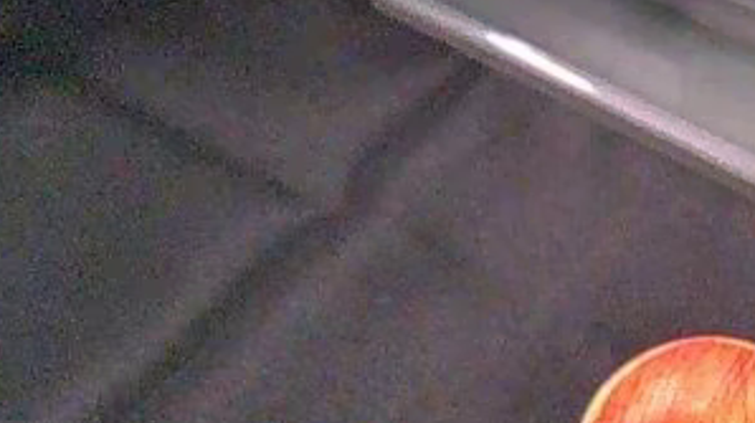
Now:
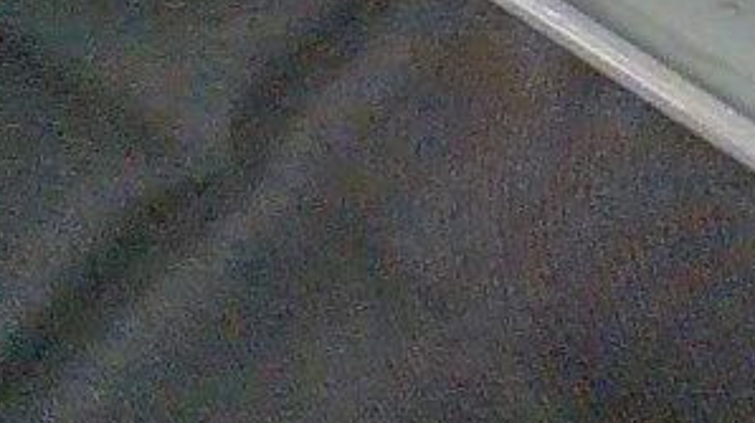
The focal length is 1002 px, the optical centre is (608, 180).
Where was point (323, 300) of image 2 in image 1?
[420, 295]
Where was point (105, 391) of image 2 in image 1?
[252, 365]
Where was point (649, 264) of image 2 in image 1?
[668, 260]
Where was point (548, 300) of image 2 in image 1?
[593, 288]
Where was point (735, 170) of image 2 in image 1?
[728, 193]
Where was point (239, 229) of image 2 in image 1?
[354, 248]
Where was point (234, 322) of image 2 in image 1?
[352, 313]
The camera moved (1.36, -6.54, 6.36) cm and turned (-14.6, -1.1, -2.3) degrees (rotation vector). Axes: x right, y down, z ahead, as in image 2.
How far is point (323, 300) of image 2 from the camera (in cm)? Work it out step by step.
In image 1: (420, 295)
Lens distortion: small
Without the rotation = (420, 295) rotated by (14.6, 1.1, 2.3) degrees = (440, 31)
Parallax in y = 31 − 300 = -269 px
Pixels from centre = 31 − 180 = -149 px
Depth = (focal length × move down − pixels from centre × move ahead) / parallax = (1002 × (-6.54) − (-149) × 6.36) / (-269) = (-6553.08 − (-947.64)) / (-269) = -5605.44 / (-269) = 20.8 cm
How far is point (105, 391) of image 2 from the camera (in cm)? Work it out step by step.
In image 1: (252, 365)
Lens distortion: small
Without the rotation = (252, 365) rotated by (14.6, 1.1, 2.3) degrees = (276, 93)
Parallax in y = 93 − 391 = -298 px
Pixels from centre = 93 − 180 = -87 px
Depth = (focal length × move down − pixels from centre × move ahead) / parallax = (1002 × (-6.54) − (-87) × 6.36) / (-298) = (-6553.08 − (-553.32)) / (-298) = -5999.76 / (-298) = 20.1 cm
